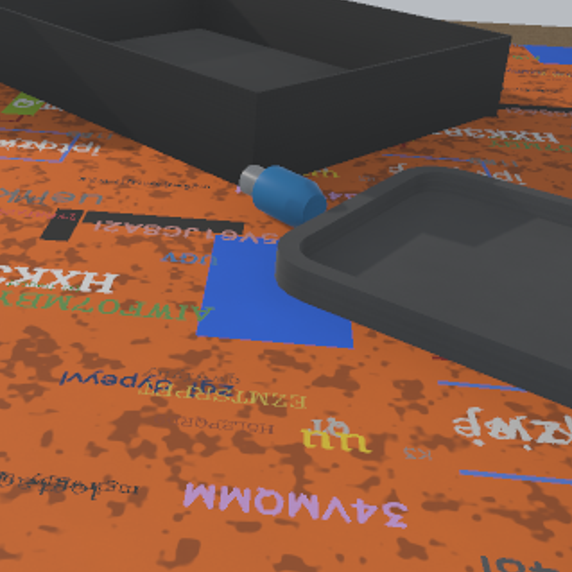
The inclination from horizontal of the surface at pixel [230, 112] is 90°.
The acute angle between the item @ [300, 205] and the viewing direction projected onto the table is 45°.
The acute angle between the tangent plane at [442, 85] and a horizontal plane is 90°.
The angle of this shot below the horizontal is 28°.
